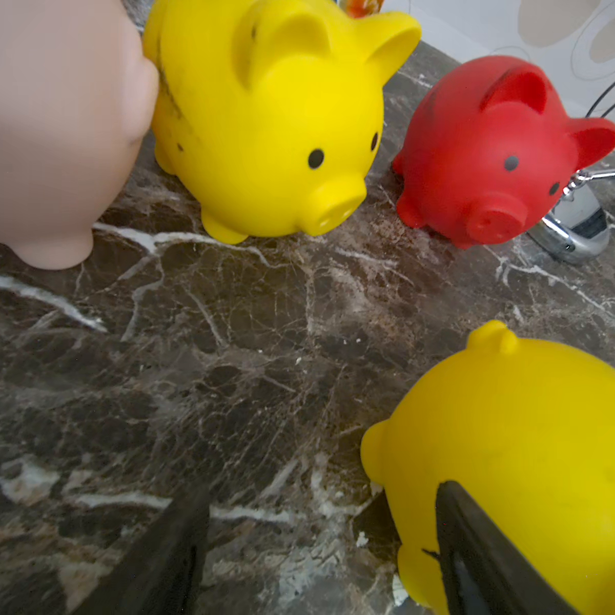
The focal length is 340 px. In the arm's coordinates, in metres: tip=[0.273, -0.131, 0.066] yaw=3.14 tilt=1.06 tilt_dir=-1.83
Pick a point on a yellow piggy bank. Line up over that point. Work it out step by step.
Yellow piggy bank: pixel (274, 71)
Where the gripper would land: (259, 509)
Gap right in the picture ≈ -0.032 m (measured in the arm's xy plane; from this camera angle, the point appears right of the landing spot)
Gap up in the picture ≈ 0.119 m
Picture right, in the arm's axes = (cos(yaw), sin(yaw)) = (cos(3.14), sin(3.14)) = (-1.000, 0.002)
Picture up, in the arm's axes = (-sin(yaw), cos(yaw)) = (-0.002, -1.000)
Move = gap right · picture right + gap up · picture up = -0.032 · (-1.000, 0.002) + 0.119 · (-0.002, -1.000) = (0.032, -0.119) m
Target = tip + move = (0.273, -0.131) + (0.032, -0.119) = (0.305, -0.250) m
Length of the move = √(0.032² + (-0.119)²) = 0.123 m
Lined up to begin with (within 0.02 m)? 0.123 ≥ 0.02, so no
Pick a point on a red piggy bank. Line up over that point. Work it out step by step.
Red piggy bank: pixel (493, 152)
Where the gripper would land: (259, 509)
Gap right in the picture ≈ 0.097 m
Gap up in the picture ≈ 0.163 m
Picture right, in the arm's axes = (cos(yaw), sin(yaw)) = (cos(3.14), sin(3.14)) = (-1.000, 0.002)
Picture up, in the arm's axes = (-sin(yaw), cos(yaw)) = (-0.002, -1.000)
Move = gap right · picture right + gap up · picture up = 0.097 · (-1.000, 0.002) + 0.163 · (-0.002, -1.000) = (-0.097, -0.163) m
Target = tip + move = (0.273, -0.131) + (-0.097, -0.163) = (0.176, -0.294) m
Length of the move = √((-0.097)² + (-0.163)²) = 0.190 m
Lined up to begin with (within 0.02 m)? 0.190 ≥ 0.02, so no
